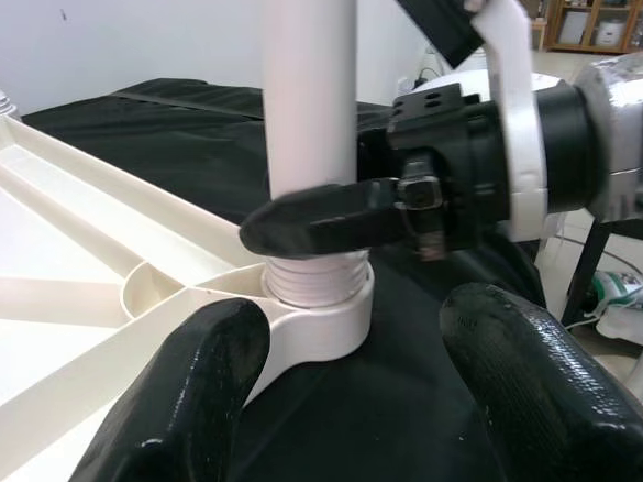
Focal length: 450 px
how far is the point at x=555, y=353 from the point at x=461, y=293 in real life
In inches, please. 1.2 inches
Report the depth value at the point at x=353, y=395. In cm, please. Close to 19.5 centimetres.
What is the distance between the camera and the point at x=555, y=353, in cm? Maybe 6.7 centimetres.
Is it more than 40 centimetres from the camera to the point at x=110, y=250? nope
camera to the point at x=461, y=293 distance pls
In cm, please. Approximately 9.7 centimetres.
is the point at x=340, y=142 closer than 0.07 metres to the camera nope
